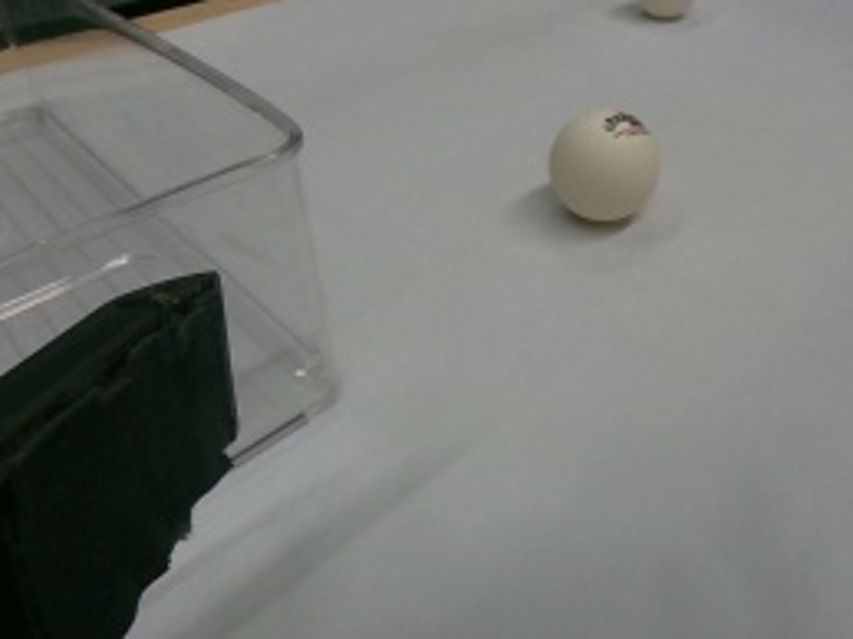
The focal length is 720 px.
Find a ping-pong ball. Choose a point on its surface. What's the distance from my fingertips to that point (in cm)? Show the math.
Where the fingertips would meet: pixel (578, 324), depth ≈ 11.4 cm
Ping-pong ball: pixel (607, 159), depth ≈ 24.4 cm
Forward = object depth - fingertip depth = 24.4 - 11.4 = 13.0 cm
Right of the fingertips ≈ 2.1 cm
Down from the fingertips ≈ -4.8 cm
Straight-line distance = √(forward² + right² + down²) = √(13.0² + 2.1² + (-4.8)²) = 14.0 cm
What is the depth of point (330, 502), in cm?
17.5
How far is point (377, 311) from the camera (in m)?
0.229
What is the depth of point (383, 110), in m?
0.339
